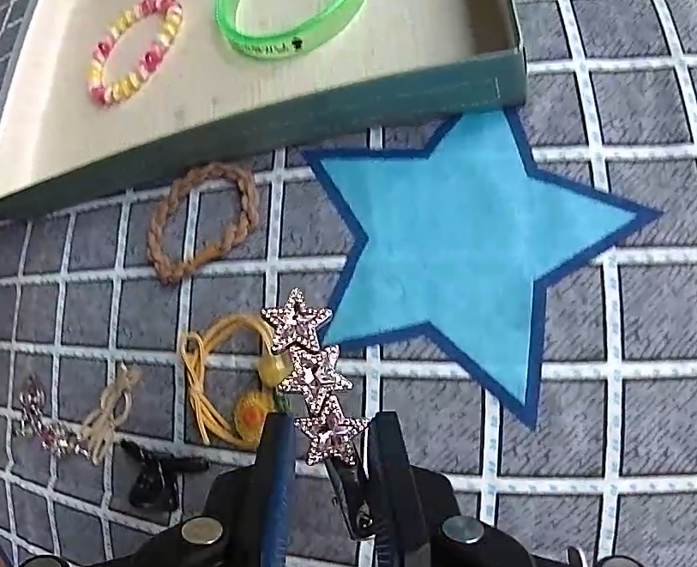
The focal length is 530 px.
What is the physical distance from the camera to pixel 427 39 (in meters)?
0.205

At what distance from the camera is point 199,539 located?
0.071 meters

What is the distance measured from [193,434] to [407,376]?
95 mm

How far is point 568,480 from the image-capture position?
15.8 cm

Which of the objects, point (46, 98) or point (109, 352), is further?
point (46, 98)

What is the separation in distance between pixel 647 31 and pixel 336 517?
230mm

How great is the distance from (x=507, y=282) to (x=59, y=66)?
313mm

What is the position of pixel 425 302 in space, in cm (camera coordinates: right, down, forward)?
(2.8, 0.7, 18.8)

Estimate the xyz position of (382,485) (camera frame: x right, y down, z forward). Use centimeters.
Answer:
(0.6, 3.6, 9.0)

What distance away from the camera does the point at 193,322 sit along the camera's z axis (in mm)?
219

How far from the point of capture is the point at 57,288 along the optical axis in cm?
25.5

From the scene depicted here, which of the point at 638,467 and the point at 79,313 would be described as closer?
the point at 638,467

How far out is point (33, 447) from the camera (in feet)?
0.791

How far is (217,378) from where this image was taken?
0.688ft

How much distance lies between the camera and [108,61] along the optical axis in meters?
0.276

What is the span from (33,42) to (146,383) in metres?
0.253

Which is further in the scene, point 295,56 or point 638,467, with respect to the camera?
point 295,56

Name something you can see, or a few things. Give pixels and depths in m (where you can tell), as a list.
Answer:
- beige bow (111, 412): 0.224 m
- star hair clip (312, 373): 0.135 m
- black clip (158, 476): 0.193 m
- yellow flower tie (231, 390)
- braided brown band (205, 223)
